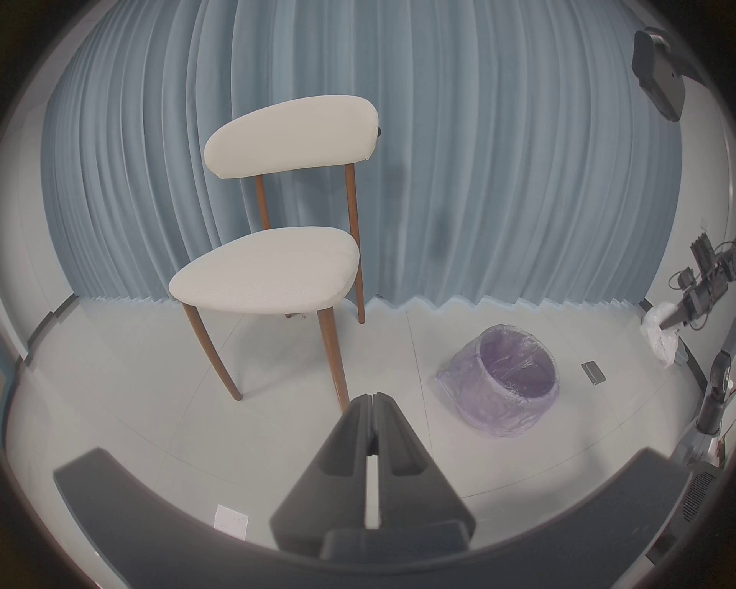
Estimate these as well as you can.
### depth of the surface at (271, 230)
0.526 meters.

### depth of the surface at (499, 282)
0.903 meters.

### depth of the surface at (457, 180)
0.604 meters.

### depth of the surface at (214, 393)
0.542 meters.

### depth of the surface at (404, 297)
0.915 meters.

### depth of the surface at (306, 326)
0.841 meters.

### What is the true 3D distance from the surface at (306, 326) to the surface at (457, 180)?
0.827 meters.

